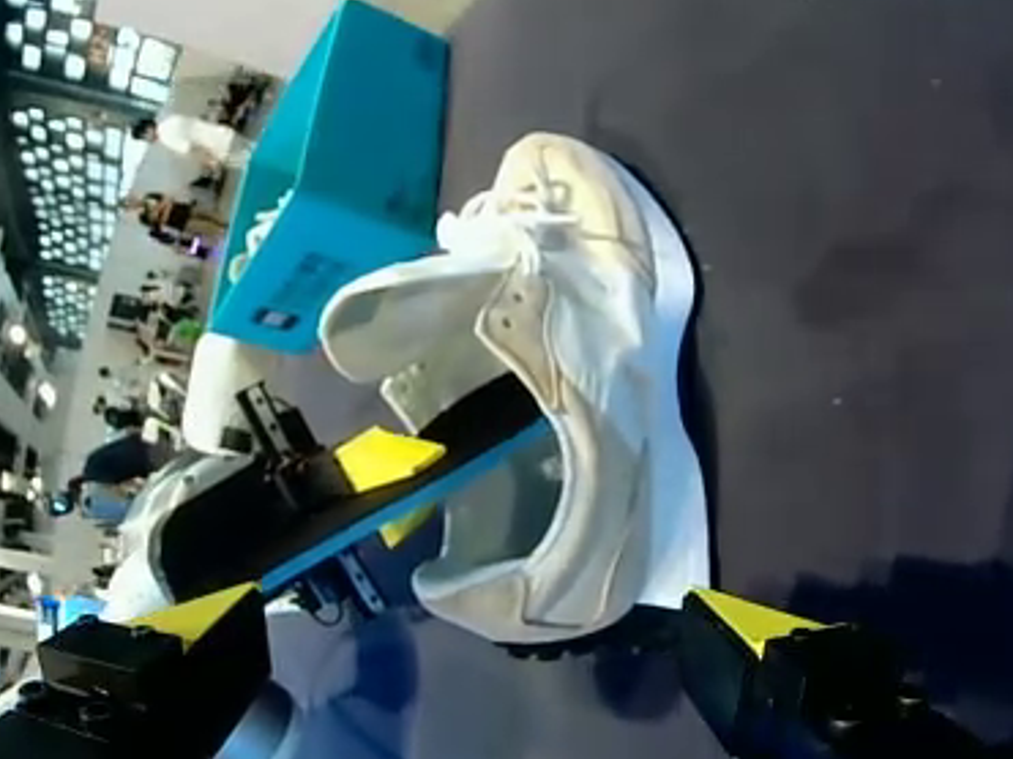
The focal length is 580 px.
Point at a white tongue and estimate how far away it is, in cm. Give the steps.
Location: (391, 318)
Edge pixels: (325, 349), (500, 272)
Size in pixels = √((500 - 325)² + (349 - 272)²) = 191 px
Real size ≈ 7.8 cm
Distance = focal length · real size / size in pixels = 580 · 7.8 / 191 = 23.7 cm
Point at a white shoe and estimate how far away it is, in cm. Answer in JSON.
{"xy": [555, 282], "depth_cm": 23.8}
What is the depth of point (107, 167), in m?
6.470
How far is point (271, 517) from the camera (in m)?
0.271
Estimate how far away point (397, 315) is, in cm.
22.3
